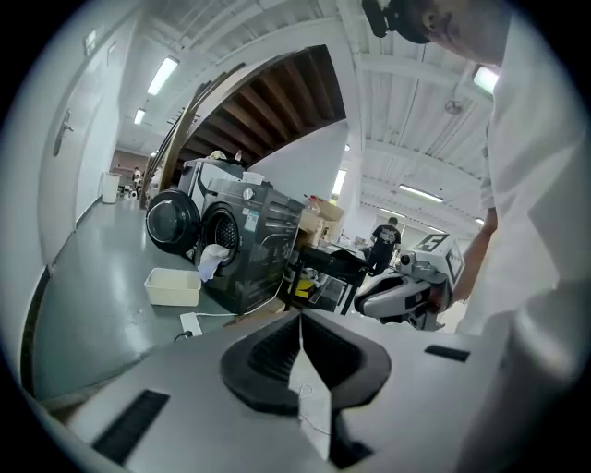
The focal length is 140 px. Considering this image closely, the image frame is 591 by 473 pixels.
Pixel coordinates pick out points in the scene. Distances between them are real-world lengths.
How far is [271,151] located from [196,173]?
1551mm

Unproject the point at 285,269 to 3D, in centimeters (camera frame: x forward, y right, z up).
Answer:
(124.6, -10.7, -27.7)

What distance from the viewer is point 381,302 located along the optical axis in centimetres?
14.0

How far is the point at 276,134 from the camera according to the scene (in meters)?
1.951

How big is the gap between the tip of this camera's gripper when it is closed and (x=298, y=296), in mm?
1187

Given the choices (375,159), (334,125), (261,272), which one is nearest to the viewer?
(261,272)

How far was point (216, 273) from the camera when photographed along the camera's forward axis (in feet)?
2.821

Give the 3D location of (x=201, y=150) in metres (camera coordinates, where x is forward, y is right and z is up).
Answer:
(1.662, -1.462, 1.360)

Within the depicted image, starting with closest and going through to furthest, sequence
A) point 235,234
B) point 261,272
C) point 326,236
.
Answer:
1. point 235,234
2. point 261,272
3. point 326,236

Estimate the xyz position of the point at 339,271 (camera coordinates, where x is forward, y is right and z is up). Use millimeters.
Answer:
(926, 289, -223)

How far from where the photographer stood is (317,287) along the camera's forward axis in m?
1.468

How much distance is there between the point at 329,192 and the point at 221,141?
185.2 cm

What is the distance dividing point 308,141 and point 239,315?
2.522 m

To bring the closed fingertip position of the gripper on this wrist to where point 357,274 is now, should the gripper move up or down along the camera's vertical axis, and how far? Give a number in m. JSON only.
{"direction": "down", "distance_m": 0.187}

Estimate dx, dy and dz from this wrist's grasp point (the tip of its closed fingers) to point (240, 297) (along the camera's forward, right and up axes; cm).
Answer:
(67.7, -36.0, -30.6)

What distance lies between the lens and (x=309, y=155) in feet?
6.770

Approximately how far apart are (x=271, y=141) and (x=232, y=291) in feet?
7.816

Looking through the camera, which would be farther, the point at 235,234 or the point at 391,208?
the point at 391,208

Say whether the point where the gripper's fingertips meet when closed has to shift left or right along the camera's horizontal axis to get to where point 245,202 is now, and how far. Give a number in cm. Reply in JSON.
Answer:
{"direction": "left", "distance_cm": 29.7}

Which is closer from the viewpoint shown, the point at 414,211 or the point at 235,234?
the point at 235,234

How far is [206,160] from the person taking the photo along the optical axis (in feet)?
3.618

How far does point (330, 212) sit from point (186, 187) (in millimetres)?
1625

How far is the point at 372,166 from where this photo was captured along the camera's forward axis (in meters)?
3.085

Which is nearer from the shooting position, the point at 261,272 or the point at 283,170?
the point at 261,272

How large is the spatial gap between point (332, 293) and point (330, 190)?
147.2 cm

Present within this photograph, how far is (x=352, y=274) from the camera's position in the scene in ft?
2.911

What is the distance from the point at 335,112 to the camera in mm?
1682
